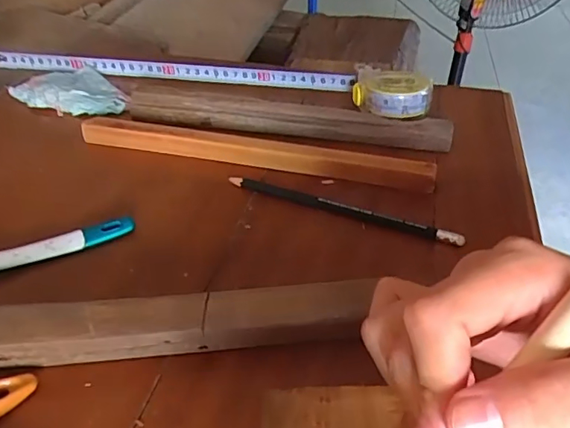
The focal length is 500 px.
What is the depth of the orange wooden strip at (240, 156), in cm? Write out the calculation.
Edge pixels: (81, 128), (435, 177)
Real size ≈ 28.9 cm
Size in pixels = sqrt((435 - 81)^2 + (177 - 128)^2) = 357 px
Distance from the camera = focal length * real size / size in pixels = 500 * 28.9 / 357 = 40.5 cm
